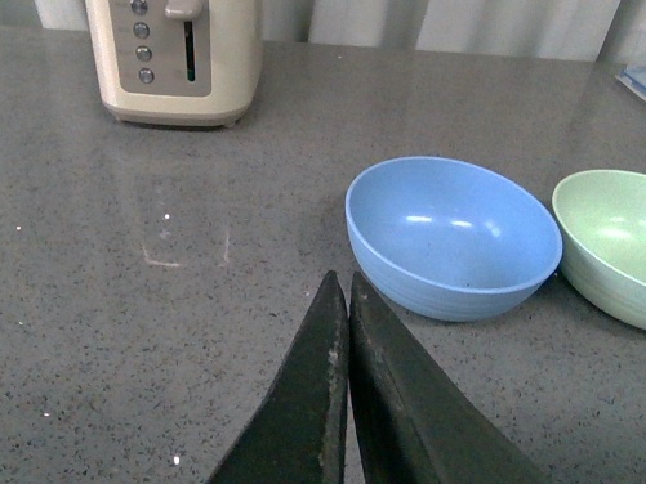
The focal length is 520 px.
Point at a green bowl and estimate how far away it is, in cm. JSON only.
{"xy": [631, 225], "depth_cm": 37.6}
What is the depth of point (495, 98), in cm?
61.2
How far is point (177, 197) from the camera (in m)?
0.414
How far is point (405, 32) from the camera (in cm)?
73.8
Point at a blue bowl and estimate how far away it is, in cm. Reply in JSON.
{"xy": [450, 238], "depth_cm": 36.7}
